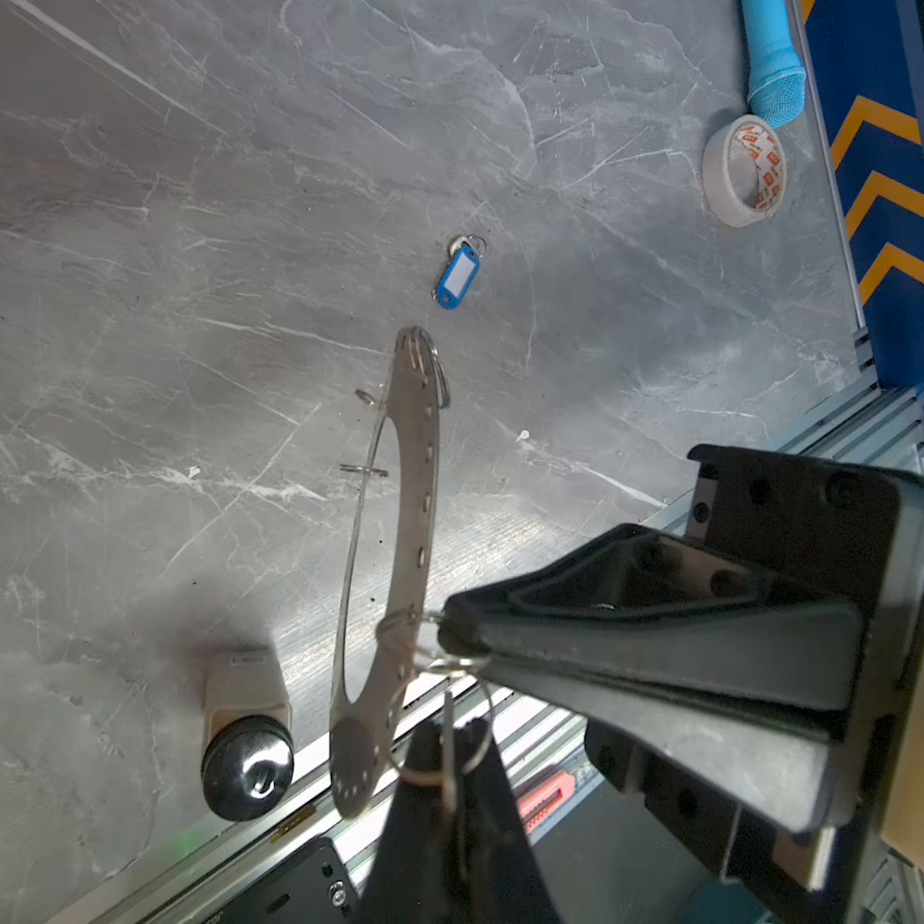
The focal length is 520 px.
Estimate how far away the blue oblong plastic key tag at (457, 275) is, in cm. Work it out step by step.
Physical size ≈ 4.8 cm
Endpoints: (443, 305), (471, 247)
Apparent size = √((471 − 443)² + (305 − 247)²) = 64 px
Distance from the camera = focal length × physical size ÷ apparent size = 520 × 4.8 ÷ 64 = 39.0 cm
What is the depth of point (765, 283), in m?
0.552
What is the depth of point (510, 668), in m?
0.098
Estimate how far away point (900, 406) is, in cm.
66.0
